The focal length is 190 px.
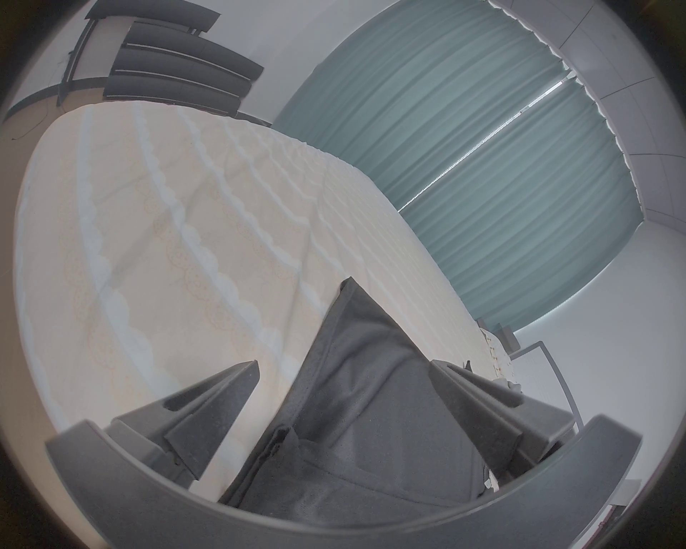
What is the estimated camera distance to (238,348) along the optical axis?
0.12 meters

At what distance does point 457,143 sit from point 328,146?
1139mm

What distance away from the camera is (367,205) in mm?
626

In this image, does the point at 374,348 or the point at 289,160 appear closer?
the point at 374,348

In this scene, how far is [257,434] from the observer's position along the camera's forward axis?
91 mm

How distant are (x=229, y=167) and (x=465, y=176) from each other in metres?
1.67

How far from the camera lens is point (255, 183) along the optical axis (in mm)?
239

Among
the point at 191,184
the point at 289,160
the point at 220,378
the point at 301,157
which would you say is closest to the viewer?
the point at 220,378

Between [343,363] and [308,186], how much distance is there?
1.092 feet

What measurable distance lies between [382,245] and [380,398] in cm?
36.8

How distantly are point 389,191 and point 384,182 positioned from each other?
92 mm

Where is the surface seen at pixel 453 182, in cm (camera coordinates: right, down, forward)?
(89.8, -74.9, 127.6)

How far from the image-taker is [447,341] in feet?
1.53

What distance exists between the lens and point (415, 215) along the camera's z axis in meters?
1.46

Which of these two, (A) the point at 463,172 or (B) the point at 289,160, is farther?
(A) the point at 463,172

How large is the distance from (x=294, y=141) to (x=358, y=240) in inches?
14.16

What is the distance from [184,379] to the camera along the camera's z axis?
0.265 ft

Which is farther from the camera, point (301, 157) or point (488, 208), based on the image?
point (488, 208)

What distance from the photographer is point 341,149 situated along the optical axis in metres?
1.49

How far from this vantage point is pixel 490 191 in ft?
3.90

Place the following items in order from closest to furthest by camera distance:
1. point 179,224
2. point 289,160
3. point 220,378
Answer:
point 220,378
point 179,224
point 289,160

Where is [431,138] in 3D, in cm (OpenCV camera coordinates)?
(72.3, -111.2, 120.5)

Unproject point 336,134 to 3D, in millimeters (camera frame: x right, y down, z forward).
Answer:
(-56, -1294, 1464)
